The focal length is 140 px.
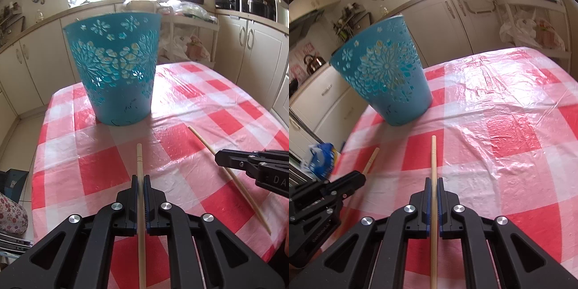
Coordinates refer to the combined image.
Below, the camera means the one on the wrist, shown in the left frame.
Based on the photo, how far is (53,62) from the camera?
2.311ft

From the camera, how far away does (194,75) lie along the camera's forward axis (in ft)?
1.099

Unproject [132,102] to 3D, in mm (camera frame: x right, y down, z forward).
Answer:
(-16, -57, 178)

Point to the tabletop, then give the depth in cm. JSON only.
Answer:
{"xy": [184, 138], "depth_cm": 19.0}

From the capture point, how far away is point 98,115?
20.2 centimetres

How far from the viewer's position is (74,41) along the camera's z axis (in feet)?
0.344

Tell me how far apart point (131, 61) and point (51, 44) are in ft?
3.231

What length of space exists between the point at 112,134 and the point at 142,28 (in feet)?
0.486

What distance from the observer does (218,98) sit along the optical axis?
26.3cm

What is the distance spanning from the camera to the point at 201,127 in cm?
20.4

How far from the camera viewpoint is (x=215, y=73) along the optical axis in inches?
13.98

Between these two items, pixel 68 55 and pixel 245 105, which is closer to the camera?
pixel 245 105

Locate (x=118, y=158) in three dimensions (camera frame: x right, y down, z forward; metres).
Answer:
(-0.032, 0.017, 0.169)

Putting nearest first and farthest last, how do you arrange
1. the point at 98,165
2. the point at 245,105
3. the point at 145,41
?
1. the point at 145,41
2. the point at 98,165
3. the point at 245,105

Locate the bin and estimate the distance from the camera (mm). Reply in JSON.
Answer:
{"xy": [115, 67], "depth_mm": 131}

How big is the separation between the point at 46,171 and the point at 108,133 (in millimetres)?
108

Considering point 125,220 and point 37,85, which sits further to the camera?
point 37,85

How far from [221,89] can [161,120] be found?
0.214 meters

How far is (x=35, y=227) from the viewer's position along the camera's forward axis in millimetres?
99
